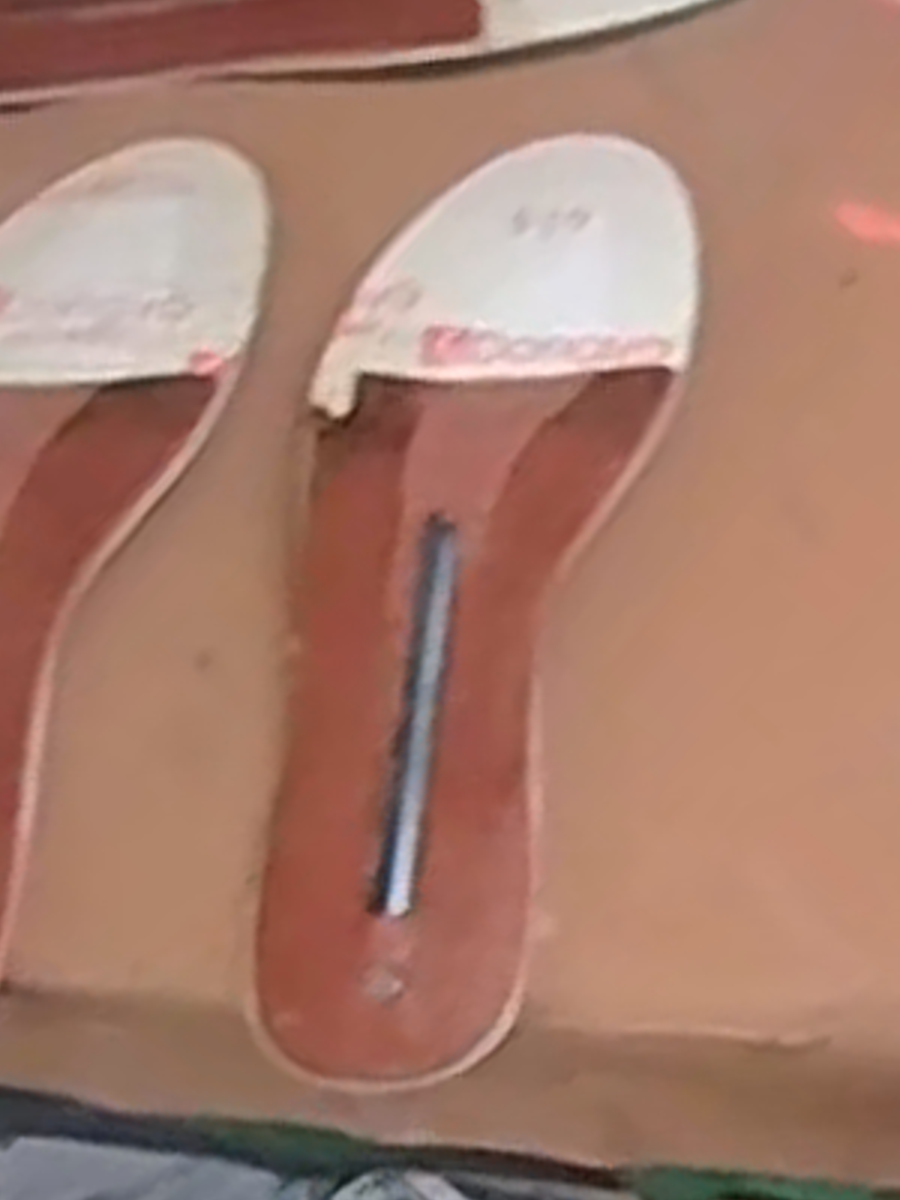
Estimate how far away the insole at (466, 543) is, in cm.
46.0
